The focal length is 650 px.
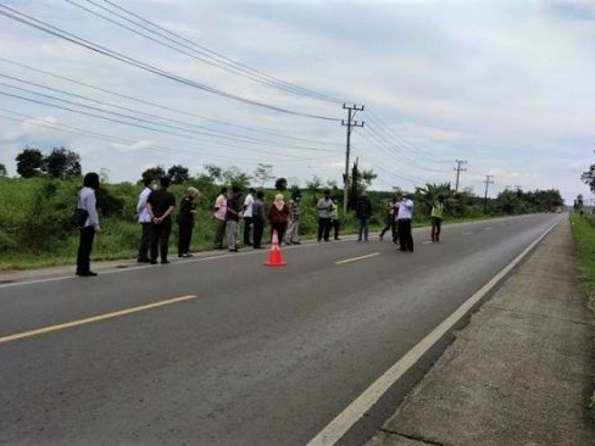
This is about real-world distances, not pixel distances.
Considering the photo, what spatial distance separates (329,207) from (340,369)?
57.6 ft

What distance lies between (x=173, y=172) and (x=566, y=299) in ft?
178

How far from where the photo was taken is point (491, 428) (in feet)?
15.6

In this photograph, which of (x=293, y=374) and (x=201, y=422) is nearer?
(x=201, y=422)

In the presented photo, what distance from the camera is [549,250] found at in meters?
23.8

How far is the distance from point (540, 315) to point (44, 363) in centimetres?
697

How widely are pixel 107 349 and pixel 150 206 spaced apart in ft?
25.9

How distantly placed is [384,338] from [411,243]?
12279 millimetres

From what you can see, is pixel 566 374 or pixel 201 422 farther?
pixel 566 374

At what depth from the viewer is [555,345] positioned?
24.9 feet

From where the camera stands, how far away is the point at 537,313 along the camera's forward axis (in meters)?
9.69

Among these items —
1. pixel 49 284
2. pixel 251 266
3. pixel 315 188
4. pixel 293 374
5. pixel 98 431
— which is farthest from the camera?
pixel 315 188

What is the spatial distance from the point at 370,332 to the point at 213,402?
3238 millimetres

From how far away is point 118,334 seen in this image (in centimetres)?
704

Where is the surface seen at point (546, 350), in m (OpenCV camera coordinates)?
(2.84, 1.45, 7.32)

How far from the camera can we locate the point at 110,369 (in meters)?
5.73

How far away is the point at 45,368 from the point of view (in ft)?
18.6

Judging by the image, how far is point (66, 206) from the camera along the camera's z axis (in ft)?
78.6

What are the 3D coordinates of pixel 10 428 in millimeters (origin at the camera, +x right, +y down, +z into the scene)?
(-1877, 1345, 4341)

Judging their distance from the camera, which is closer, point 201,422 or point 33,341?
point 201,422

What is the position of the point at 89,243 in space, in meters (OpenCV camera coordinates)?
(-3.77, 0.37, 11.99)

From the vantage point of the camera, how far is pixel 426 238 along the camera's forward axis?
2727 cm

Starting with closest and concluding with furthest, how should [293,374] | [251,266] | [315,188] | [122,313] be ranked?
1. [293,374]
2. [122,313]
3. [251,266]
4. [315,188]
